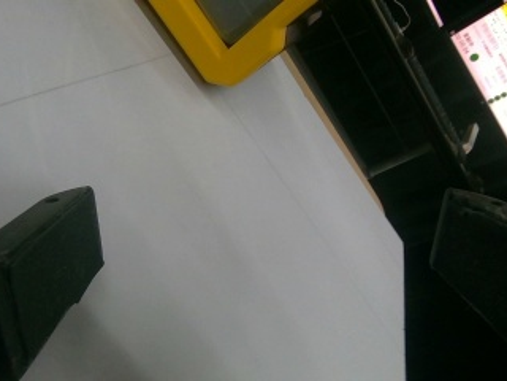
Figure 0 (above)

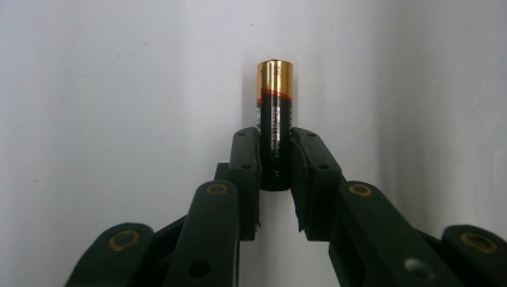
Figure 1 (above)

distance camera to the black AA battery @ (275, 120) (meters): 0.09
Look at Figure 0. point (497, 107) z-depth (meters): 1.40
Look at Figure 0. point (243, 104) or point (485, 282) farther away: point (243, 104)
